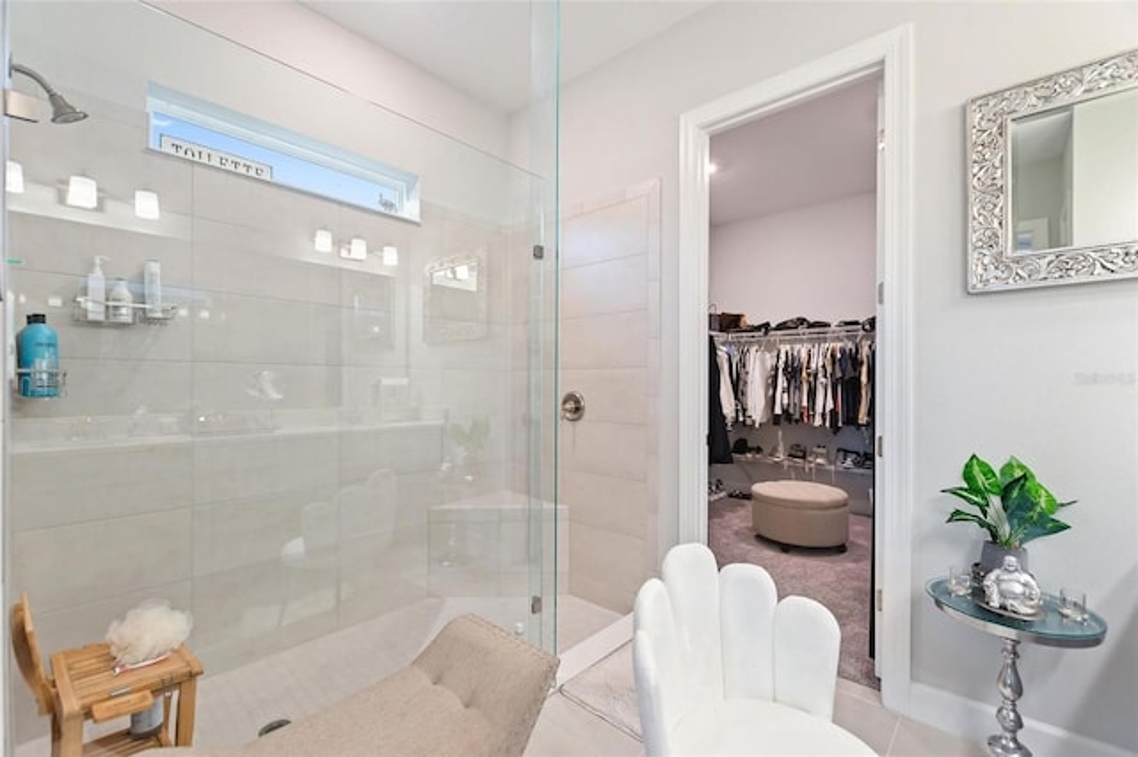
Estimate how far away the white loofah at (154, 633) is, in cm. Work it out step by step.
Opposite edges: (109, 651), (188, 612)
Actual span ≈ 22.8 cm
Apparent span = √((188 - 109)² + (651 - 612)²) = 88 px
Focal length ≈ 490 px
Depth = focal length × actual span / apparent span = 490 × 22.8 / 88 = 127.0 cm
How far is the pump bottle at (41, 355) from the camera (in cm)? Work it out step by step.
Opposite edges: (37, 313), (39, 398)
Actual span ≈ 25.5 cm
Apparent span = √((39 - 37)² + (398 - 313)²) = 85 px
Depth = focal length × actual span / apparent span = 490 × 25.5 / 85 = 147.0 cm
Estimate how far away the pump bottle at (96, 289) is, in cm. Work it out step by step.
Opposite edges: (95, 256), (95, 321)
Actual span ≈ 21.5 cm
Apparent span = 321 - 256 = 65 px
Depth = focal length × actual span / apparent span = 490 × 21.5 / 65 = 162.1 cm
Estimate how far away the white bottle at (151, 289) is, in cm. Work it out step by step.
Opposite edges: (151, 260), (153, 319)
Actual span ≈ 20.6 cm
Apparent span = √((153 - 151)² + (319 - 260)²) = 59 px
Depth = focal length × actual span / apparent span = 490 × 20.6 / 59 = 171.1 cm
